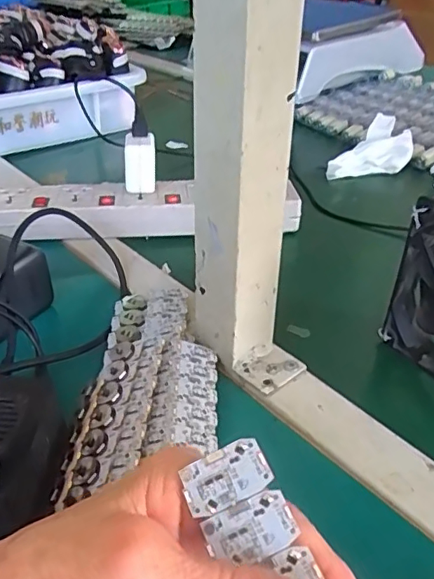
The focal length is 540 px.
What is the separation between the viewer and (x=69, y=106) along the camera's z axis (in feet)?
2.321

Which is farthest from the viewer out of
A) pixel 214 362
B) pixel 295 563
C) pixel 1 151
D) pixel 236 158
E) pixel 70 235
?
pixel 1 151

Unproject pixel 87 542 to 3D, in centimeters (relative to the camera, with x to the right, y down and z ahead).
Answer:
(-3.9, 7.5, 15.9)

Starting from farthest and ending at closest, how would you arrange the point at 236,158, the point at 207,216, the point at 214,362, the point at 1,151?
the point at 1,151 > the point at 214,362 > the point at 207,216 > the point at 236,158

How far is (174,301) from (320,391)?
128 mm

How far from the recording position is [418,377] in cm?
40.3

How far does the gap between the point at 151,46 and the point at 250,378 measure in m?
1.067

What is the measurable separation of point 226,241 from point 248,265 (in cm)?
2.0

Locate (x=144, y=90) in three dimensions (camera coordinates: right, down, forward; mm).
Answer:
(-121, -331, 902)

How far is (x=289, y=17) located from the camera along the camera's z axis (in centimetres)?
26.3

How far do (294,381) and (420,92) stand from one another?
632mm

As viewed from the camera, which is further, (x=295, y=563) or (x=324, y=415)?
(x=324, y=415)

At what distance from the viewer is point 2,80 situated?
0.664 m

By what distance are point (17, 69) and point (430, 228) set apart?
555mm

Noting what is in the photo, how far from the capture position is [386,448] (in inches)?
12.69

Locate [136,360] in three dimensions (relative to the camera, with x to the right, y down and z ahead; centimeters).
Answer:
(-5.2, 4.6, 34.5)

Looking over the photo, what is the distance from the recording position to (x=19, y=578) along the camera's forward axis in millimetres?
158

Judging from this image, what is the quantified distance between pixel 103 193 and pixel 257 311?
241 mm

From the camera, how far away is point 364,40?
2.771 ft

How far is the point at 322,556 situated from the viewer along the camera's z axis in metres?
0.171

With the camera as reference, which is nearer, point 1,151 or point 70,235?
point 70,235

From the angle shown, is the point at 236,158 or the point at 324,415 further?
the point at 324,415

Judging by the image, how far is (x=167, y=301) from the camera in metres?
0.414
